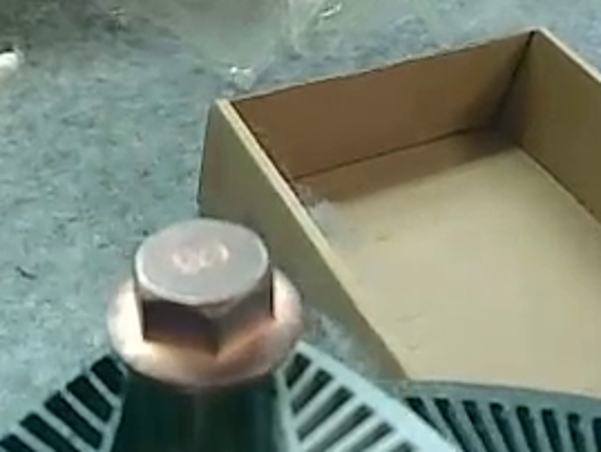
the copper bolt near 204,303 depth value (cm): 10
estimated depth of point 597,437 (cm): 14
greater camera distance (point 403,5, point 110,139): point 403,5
point 396,218 depth (from camera) (cm): 39
